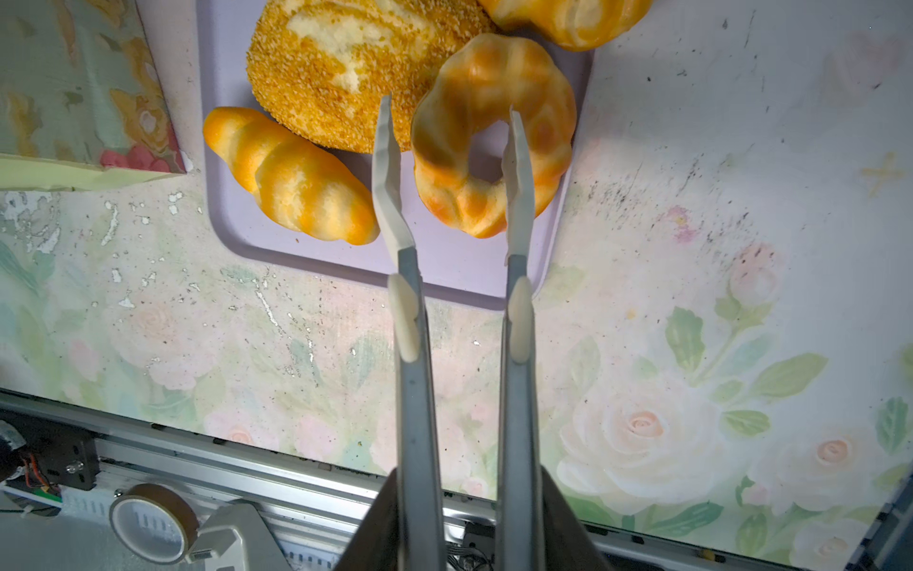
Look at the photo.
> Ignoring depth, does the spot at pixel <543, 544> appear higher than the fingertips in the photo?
No.
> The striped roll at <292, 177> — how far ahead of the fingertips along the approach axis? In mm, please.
It's 157mm.
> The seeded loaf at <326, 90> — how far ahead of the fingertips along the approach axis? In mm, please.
It's 153mm.
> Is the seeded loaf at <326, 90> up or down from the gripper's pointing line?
It's up.
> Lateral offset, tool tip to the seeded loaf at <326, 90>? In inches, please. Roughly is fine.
Close to 3in left.
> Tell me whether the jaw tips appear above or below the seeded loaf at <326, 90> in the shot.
The jaw tips appear below the seeded loaf at <326, 90> in the shot.
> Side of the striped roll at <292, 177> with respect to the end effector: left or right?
I'd say left.
